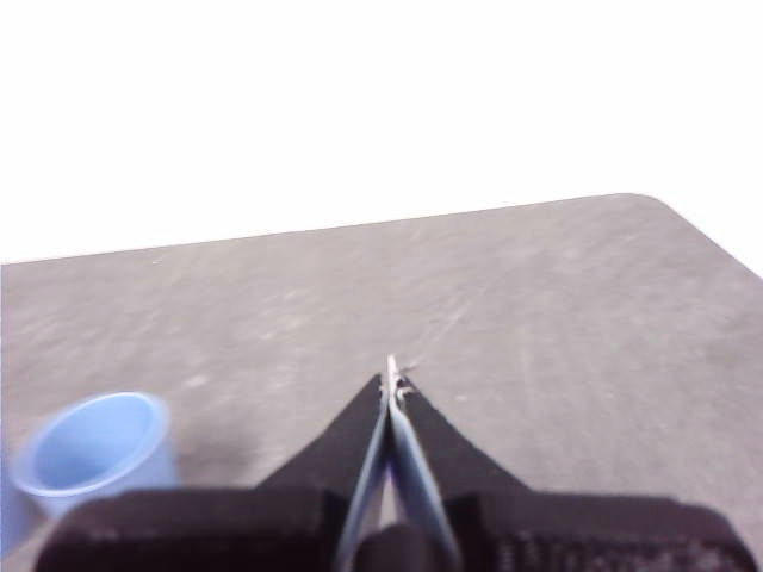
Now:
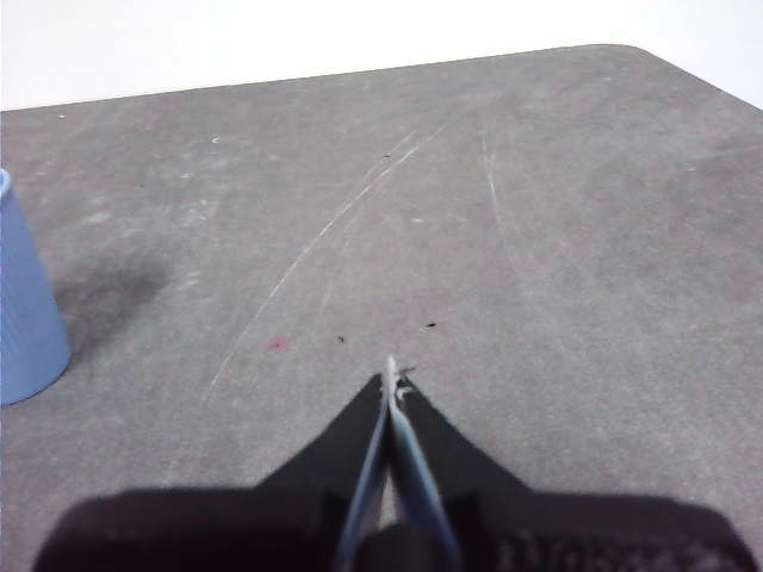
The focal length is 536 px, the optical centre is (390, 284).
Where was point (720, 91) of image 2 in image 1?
[734, 257]
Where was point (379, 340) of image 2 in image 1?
hidden
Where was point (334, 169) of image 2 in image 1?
[390, 335]
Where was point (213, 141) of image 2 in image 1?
[288, 296]
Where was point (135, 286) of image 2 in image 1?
[232, 458]
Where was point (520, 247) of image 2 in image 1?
[549, 434]
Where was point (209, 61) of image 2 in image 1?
[281, 212]
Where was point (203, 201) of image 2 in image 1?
[282, 367]
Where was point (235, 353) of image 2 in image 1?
hidden
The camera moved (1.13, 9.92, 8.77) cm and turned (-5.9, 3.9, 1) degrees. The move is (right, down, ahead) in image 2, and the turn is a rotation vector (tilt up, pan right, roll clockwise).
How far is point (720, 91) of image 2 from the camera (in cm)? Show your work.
Same point in image 1: (734, 257)
Lens distortion: small
With the camera's turn undone = (734, 257) rotated by (5.9, -3.9, -1) degrees = (687, 198)
Shift in y = 198 − 91 = 107 px
Pixels from centre = 198 − 284 = -86 px
Depth = (focal length × move down − pixels from centre × move ahead) / shift = (536 × 9.92 − (-86) × 8.77) / 107 = (5317.12 − (-754.22)) / 107 = 6071.34 / 107 = 56.7 cm
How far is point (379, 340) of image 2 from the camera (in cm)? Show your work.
Same point in image 1: hidden, so can't triangulate
Estimated depth ≈ 30.3 cm
